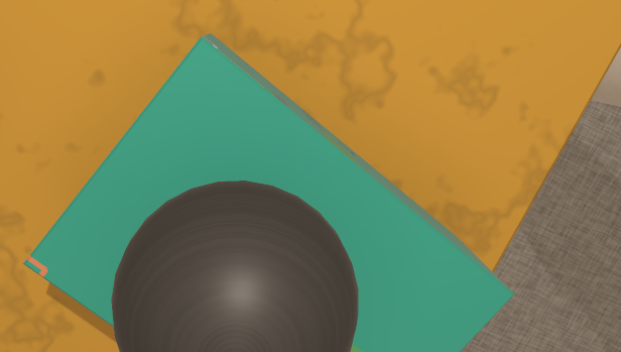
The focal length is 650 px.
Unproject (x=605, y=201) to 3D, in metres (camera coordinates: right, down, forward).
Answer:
(0.495, 0.043, 1.133)

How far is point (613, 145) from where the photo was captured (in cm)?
111.2

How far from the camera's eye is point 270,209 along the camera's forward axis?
16.1 centimetres

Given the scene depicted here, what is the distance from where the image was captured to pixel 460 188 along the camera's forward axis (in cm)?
28.1

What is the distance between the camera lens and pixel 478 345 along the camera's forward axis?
3.846ft

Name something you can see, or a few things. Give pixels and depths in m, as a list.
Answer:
- ball [236,296]: 0.147 m
- box [279,148]: 0.204 m

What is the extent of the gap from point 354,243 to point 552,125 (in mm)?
117

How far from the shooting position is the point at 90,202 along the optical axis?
0.202m

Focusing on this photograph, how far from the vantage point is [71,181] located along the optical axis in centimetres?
26.4

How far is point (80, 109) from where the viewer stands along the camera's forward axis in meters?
0.258

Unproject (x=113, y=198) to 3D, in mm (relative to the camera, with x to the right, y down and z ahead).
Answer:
(-62, 7, 203)

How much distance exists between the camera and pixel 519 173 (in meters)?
0.283

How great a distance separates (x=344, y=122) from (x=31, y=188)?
131 millimetres
